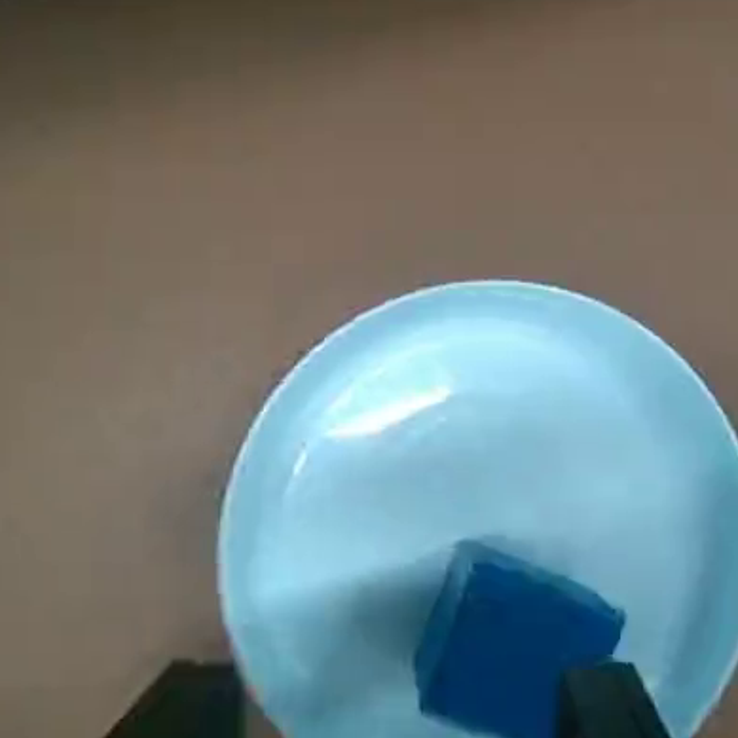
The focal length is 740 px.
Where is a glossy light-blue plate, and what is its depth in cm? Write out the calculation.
Pixel: (505, 403)
Endpoints: (255, 693), (722, 410)
Apparent size = sqrt((722 - 255)**2 + (693 - 410)**2) = 546 px
Real size ~ 18.8 cm
Depth = focal length * real size / apparent size = 740 * 18.8 / 546 = 25.5 cm
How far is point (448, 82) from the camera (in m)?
0.270
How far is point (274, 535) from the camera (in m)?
0.252
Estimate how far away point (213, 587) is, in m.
0.257
